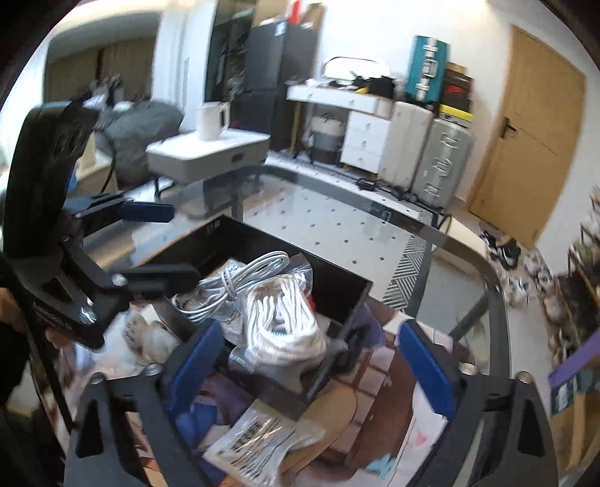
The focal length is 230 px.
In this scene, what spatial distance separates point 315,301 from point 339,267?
49mm

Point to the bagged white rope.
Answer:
(285, 322)

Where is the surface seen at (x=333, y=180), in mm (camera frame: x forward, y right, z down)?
(1759, 175, -633)

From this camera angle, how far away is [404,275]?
33.6cm

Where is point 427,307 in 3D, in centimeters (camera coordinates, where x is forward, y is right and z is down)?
(28.5, 16.0, 6.6)

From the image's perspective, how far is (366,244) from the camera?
384 millimetres

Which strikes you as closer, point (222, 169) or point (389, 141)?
point (222, 169)

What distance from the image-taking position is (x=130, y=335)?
155 mm

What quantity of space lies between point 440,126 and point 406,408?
1749 millimetres

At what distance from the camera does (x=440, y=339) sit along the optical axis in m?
0.238

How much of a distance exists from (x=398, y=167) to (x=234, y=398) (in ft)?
6.039

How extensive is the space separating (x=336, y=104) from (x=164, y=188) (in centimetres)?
147.0

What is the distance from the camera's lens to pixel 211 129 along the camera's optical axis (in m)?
1.054

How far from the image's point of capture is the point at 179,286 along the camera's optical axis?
0.112 m

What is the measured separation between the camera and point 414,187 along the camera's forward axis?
1.634 metres

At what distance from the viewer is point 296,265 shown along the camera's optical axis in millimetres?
205

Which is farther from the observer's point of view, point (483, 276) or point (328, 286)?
point (483, 276)
